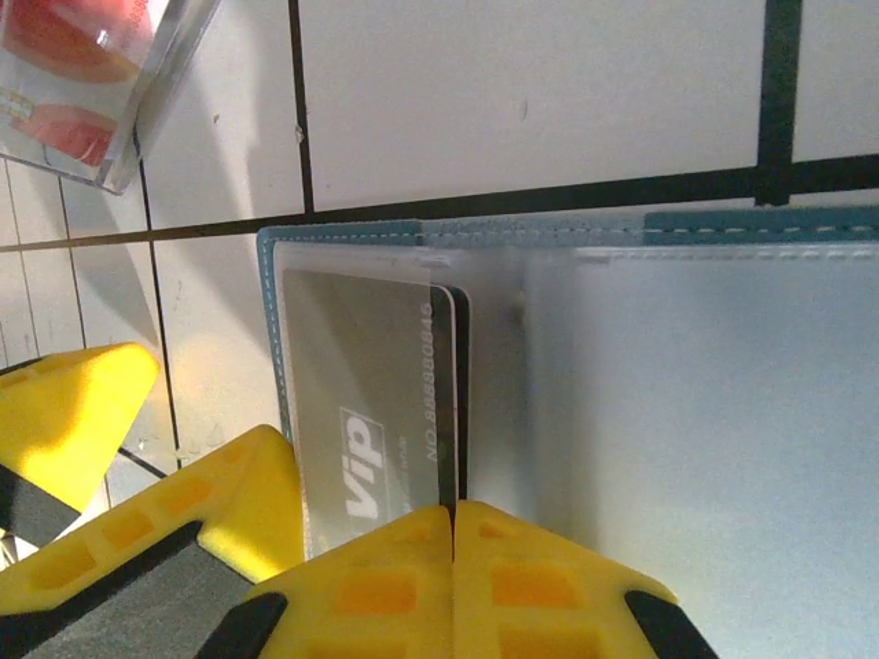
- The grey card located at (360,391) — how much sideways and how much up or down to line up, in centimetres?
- 1.8 centimeters to the left / 1.4 centimeters up
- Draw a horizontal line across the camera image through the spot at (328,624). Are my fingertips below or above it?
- above
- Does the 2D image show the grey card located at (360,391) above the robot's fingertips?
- yes
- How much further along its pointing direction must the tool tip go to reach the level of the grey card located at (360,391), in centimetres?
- 2.4 centimeters
